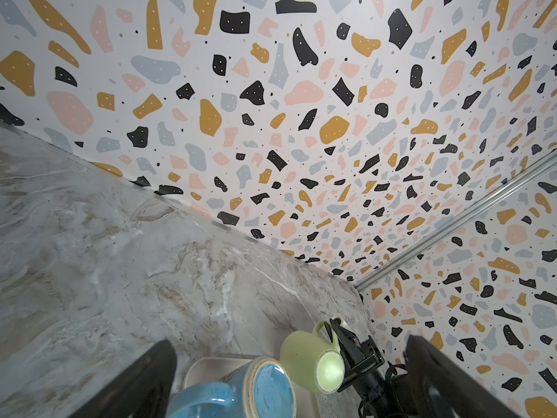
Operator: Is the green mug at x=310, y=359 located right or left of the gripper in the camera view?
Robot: right
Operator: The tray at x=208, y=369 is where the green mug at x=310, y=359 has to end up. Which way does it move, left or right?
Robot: left
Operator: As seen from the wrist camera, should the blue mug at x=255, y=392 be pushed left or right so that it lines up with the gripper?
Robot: right
